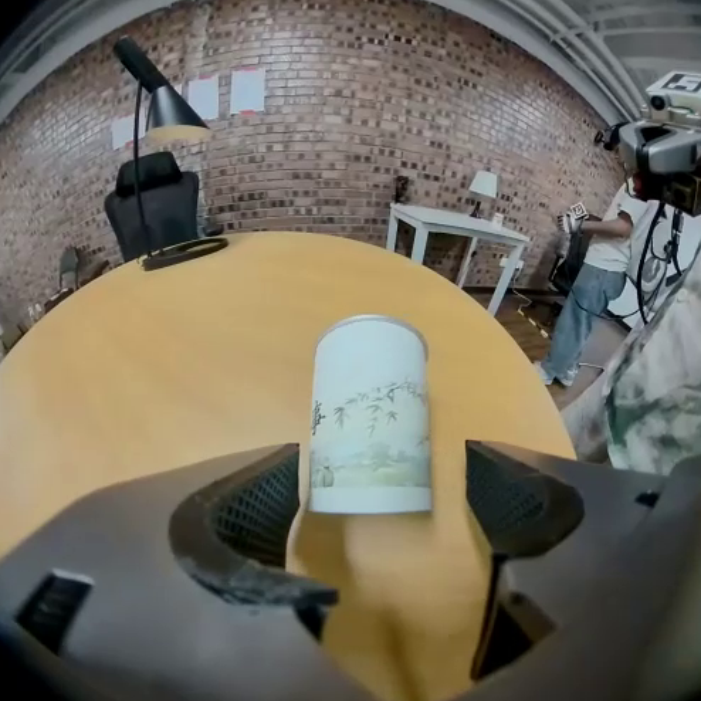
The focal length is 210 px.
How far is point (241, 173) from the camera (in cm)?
97.8
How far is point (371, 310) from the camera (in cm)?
25.6
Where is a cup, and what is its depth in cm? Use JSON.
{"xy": [369, 413], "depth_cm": 8.9}
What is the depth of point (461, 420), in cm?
15.0
